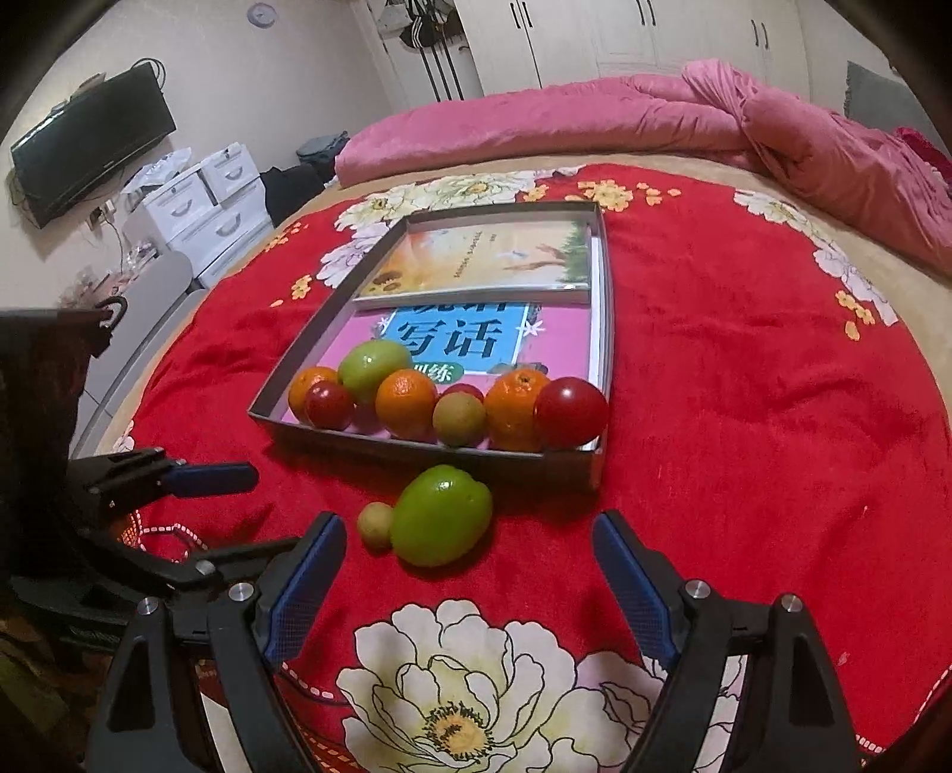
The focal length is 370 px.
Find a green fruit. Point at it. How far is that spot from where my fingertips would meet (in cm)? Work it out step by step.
Where the fingertips would meet: pixel (474, 516), depth ≈ 12.9 cm
Green fruit: pixel (444, 511), depth ≈ 15.5 cm
Ahead = object depth − fingertip depth = 15.5 − 12.9 = 2.6 cm
Right of the fingertips ≈ -1.3 cm
Down from the fingertips ≈ 0.5 cm
Total distance = √(ahead² + right² + down²) = √(2.6² + (-1.3)² + 0.5²) = 2.9 cm
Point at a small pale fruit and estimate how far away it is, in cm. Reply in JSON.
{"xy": [375, 521], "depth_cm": 17.7}
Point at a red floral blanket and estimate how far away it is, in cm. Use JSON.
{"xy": [778, 430], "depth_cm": 15.6}
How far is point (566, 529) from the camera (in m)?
0.161
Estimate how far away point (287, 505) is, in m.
0.204
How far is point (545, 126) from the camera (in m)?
0.520
